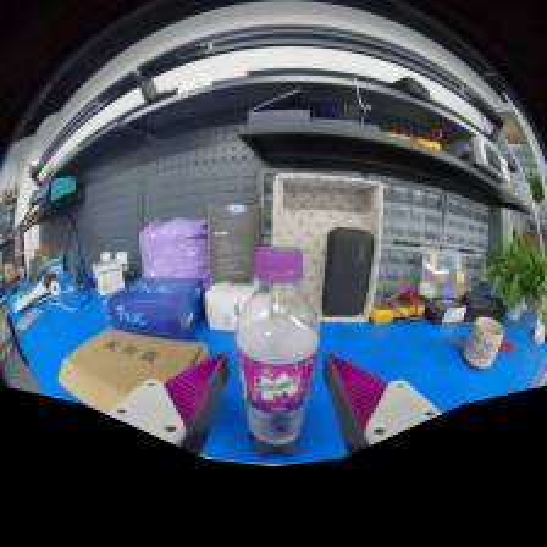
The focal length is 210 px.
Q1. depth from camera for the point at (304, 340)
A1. 12.7 cm

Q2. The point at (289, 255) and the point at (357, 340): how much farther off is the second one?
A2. 30.3 cm

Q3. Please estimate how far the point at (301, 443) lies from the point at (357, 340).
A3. 27.8 cm

